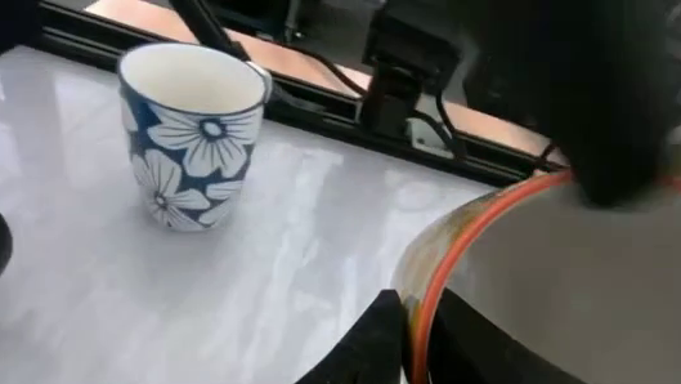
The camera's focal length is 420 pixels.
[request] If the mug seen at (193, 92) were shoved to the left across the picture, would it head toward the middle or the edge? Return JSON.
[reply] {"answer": "the edge"}
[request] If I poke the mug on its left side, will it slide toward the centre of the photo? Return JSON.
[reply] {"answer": "yes"}
